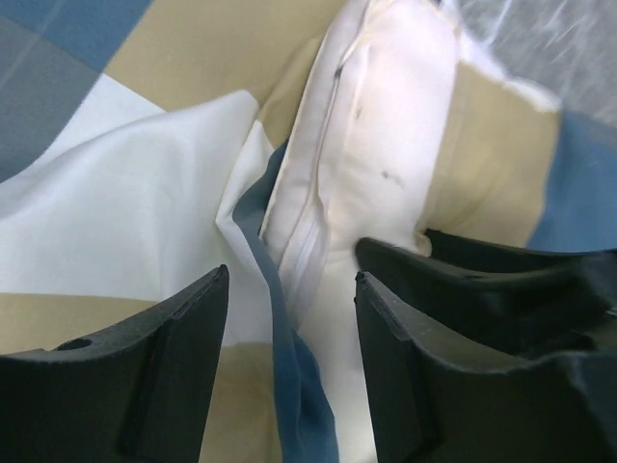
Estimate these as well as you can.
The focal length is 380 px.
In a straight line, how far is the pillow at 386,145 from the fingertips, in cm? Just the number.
9.1
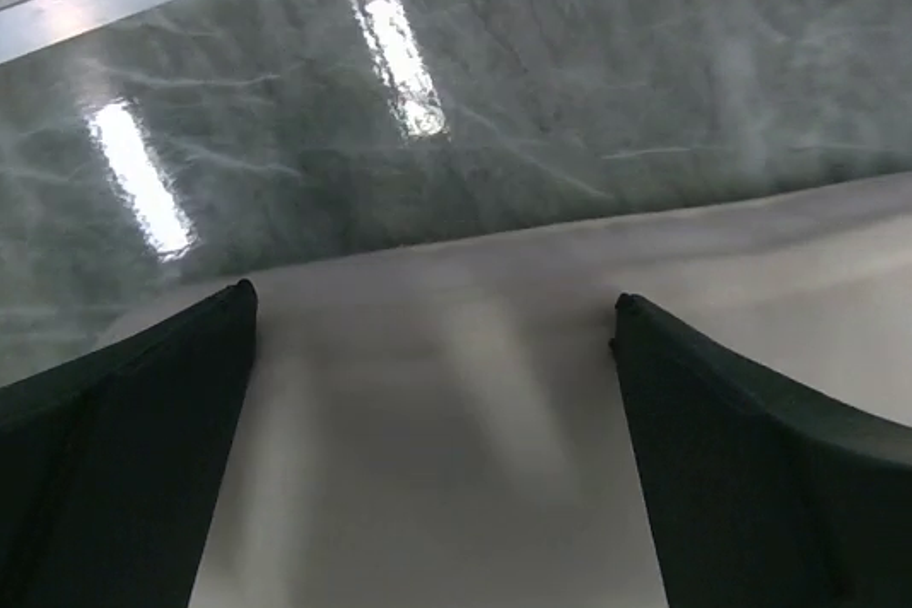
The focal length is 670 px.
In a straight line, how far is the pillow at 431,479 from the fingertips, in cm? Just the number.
3.9
